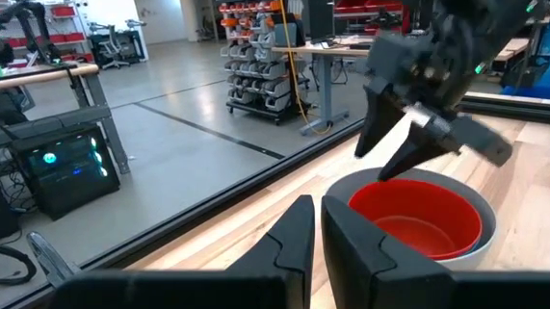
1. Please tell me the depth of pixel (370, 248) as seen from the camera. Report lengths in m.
0.07 metres
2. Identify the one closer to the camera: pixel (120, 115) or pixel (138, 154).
pixel (138, 154)
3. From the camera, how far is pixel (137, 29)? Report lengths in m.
5.10 metres
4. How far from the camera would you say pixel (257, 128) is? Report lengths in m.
2.83 metres
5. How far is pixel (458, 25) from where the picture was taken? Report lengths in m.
0.25 metres
